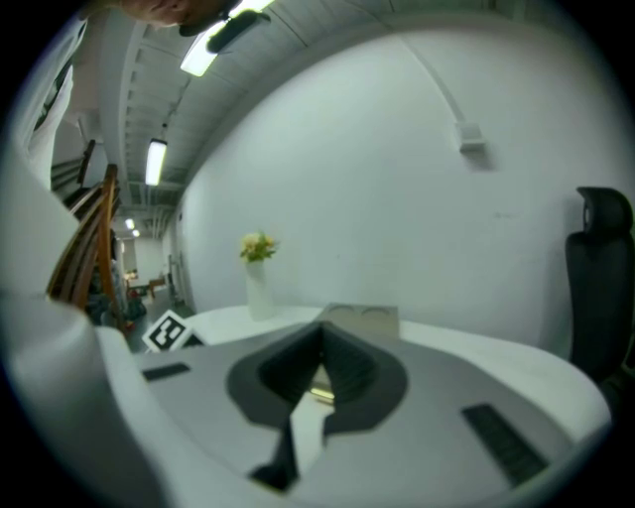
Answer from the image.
Q: Which is the closer of the two, the point at column 265, row 175 or the point at column 196, row 171?
A: The point at column 265, row 175.
Q: How far is the point at column 203, row 285 beyond the box at column 361, row 316 as seen from the camera in m? Write 'n/a' for anything that's not in the picture.
A: About 1.121 metres.
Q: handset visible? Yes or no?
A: No.
